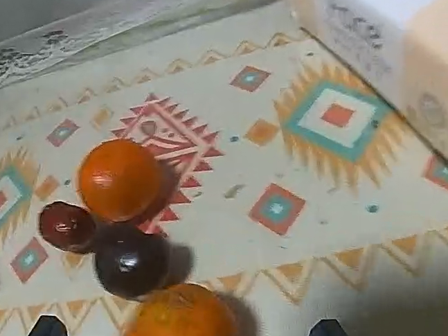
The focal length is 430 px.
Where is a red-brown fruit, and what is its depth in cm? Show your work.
Location: (66, 224)
Edge pixels: (55, 247), (75, 205)
Size in the image = sqrt((75 - 55)^2 + (247 - 205)^2) = 47 px
Real size ≈ 2.0 cm
Distance = focal length * real size / size in the image = 430 * 2.0 / 47 = 18.3 cm
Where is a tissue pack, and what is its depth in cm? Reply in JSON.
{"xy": [435, 25], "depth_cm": 11.5}
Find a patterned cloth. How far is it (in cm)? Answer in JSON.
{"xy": [435, 289], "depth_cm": 12.0}
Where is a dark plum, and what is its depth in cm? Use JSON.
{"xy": [132, 259], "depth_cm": 14.1}
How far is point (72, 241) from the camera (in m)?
0.171
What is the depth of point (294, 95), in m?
0.198
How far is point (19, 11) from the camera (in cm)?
29.2
